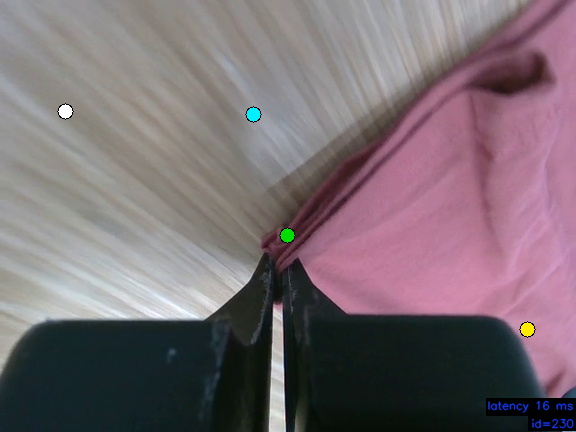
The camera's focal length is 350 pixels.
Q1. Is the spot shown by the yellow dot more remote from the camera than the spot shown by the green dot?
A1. yes

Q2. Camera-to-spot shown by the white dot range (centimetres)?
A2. ~9.5cm

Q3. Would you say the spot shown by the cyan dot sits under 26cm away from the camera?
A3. yes

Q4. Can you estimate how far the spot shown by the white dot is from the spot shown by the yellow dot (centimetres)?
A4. ~33.3cm

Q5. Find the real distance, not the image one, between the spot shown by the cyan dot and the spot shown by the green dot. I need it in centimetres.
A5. ~5.1cm

